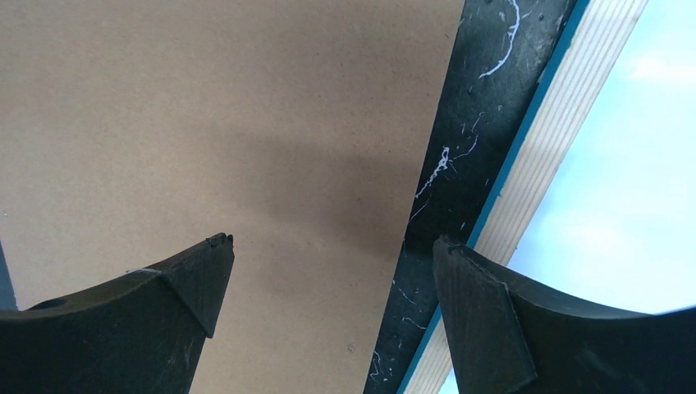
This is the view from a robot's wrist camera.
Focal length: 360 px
By my estimate, the surface at (155, 255) is 9.0 in from the camera.
A straight line from the surface at (488, 339) to the surface at (57, 185) would be 11.0 in long.
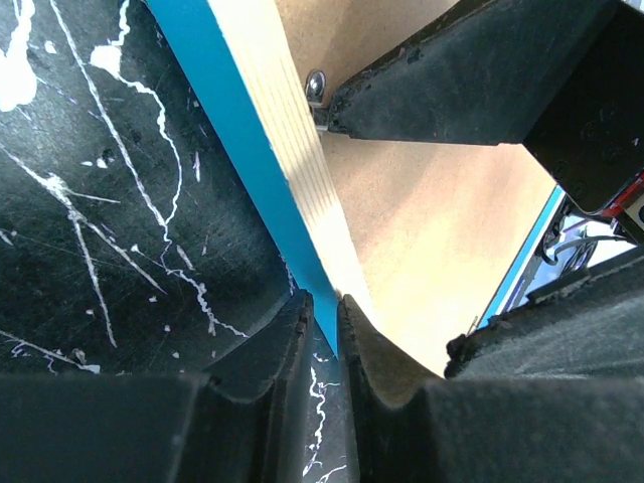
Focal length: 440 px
By my estimate, the surface at (574, 22) is 4.6 in from the camera.
A straight line from the surface at (325, 296) to the surface at (558, 164) would be 3.5 in long.
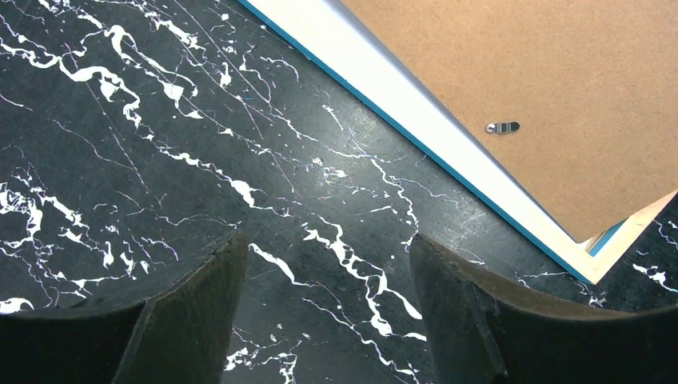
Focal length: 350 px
By my estimate, the surface at (281, 143) is 11.7 in from the camera.
A straight line from the surface at (380, 226) to the surface at (297, 90) would be 5.3 in long.
